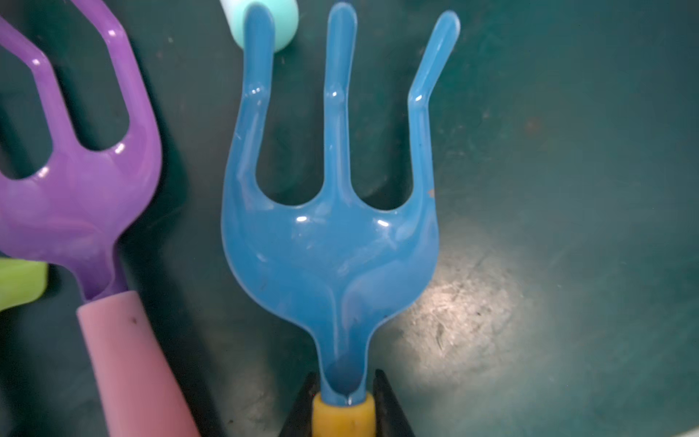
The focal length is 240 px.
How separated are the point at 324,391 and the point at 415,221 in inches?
2.45

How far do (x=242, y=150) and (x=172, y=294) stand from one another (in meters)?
0.064

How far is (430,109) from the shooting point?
10.4cm

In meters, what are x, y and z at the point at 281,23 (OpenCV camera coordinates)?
(-0.023, -0.071, 0.090)

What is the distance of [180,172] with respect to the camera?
0.337 feet

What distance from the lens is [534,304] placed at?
0.107m

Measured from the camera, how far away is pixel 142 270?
0.103 metres

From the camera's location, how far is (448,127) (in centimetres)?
10.5

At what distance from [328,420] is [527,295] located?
9.6 centimetres

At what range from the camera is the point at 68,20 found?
10.1 cm

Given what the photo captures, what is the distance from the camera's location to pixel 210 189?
0.103m

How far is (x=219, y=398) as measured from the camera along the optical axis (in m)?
0.105

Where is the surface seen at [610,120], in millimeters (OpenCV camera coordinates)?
(115, -45, 106)

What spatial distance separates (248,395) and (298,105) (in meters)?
0.117
